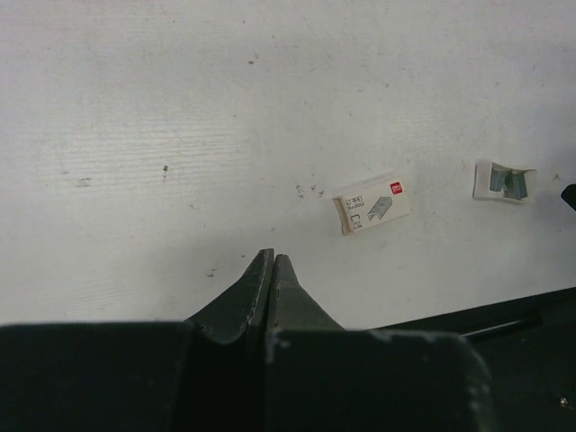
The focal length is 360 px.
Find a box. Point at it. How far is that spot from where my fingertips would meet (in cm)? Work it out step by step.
Where the fingertips would meet: at (274, 260), depth ≈ 14.9 cm
Box: at (373, 203), depth ≈ 26.2 cm
Forward = object depth − fingertip depth = 26.2 − 14.9 = 11.3 cm
Right of the fingertips ≈ 6.9 cm
Down from the fingertips ≈ -2.9 cm
Straight-line distance = √(forward² + right² + down²) = √(11.3² + 6.9² + (-2.9)²) = 13.6 cm
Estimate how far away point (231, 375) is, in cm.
5.0
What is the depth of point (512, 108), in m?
0.306
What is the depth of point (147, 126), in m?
0.239
